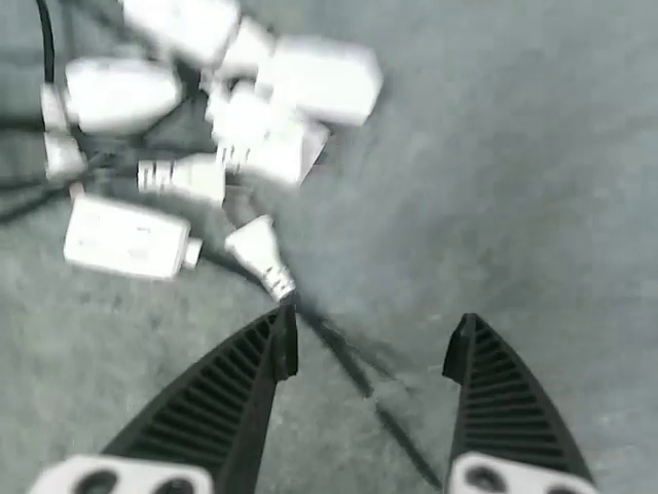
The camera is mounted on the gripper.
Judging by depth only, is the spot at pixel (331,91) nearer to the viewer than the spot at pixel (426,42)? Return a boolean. True
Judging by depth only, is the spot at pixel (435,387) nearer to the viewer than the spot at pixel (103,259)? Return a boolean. False
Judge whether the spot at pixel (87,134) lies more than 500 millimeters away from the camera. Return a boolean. False
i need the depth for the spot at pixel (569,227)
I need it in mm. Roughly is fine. Its depth is about 262 millimeters.
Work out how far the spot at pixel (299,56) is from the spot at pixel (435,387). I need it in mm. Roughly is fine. approx 189 millimeters
